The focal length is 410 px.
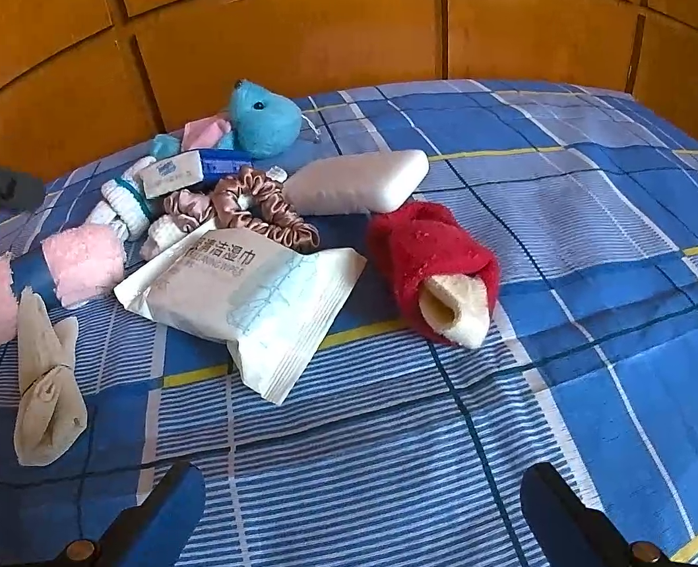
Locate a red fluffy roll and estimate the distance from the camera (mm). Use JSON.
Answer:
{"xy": [437, 263], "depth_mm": 173}

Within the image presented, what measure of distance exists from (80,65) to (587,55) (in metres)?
0.730

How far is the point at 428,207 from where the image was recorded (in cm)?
23.8

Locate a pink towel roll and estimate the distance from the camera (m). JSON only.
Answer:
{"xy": [80, 263], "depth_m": 0.227}

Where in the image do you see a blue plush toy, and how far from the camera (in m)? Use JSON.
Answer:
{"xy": [265, 118], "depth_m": 0.314}

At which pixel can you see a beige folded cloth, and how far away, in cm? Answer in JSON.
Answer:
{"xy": [47, 395], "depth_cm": 15.0}

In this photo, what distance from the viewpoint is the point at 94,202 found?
0.344m

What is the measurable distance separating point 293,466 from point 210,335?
0.226 ft

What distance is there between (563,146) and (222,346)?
0.343m

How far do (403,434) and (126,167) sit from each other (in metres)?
0.410

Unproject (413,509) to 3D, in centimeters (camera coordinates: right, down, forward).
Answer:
(2.3, 8.1, 12.9)

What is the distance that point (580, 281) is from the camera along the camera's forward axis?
0.206 meters

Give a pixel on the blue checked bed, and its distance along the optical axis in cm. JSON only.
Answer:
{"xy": [602, 296], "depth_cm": 19.7}

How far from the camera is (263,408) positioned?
168 mm

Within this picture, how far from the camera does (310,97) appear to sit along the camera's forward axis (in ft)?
1.515

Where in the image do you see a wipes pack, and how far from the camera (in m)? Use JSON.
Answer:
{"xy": [239, 302], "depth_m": 0.173}

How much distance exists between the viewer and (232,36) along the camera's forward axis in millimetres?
418

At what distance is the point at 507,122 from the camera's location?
37.4 cm

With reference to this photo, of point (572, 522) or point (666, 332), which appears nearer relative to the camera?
point (572, 522)

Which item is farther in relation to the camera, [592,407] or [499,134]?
[499,134]

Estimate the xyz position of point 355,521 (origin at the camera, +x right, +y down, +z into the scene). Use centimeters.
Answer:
(0.2, 8.5, 12.7)

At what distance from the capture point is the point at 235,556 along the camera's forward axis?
0.120 m

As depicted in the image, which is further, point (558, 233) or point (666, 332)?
point (558, 233)
